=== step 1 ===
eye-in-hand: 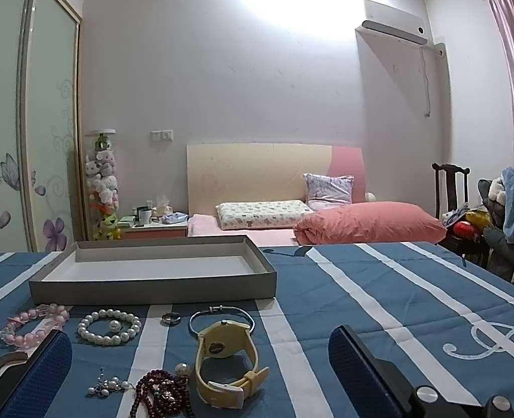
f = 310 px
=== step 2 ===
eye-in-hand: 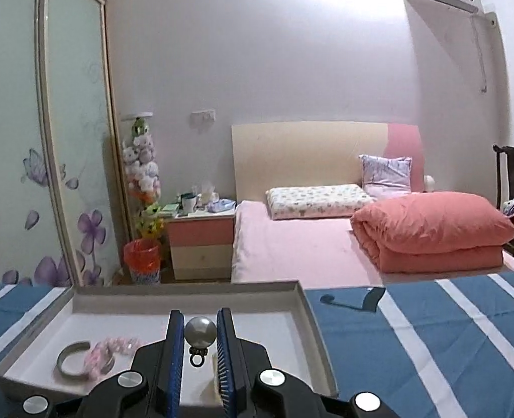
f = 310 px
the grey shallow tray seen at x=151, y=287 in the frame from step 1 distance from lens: 0.34 meters.
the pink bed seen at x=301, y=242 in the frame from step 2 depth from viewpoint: 1.48 meters.
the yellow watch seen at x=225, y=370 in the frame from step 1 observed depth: 0.24 meters.
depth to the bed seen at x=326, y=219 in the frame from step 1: 1.41 meters.
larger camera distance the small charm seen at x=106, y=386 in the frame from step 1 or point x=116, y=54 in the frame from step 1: Point x=116, y=54 in the frame from step 1.
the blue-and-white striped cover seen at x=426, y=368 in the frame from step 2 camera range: 0.26 meters.
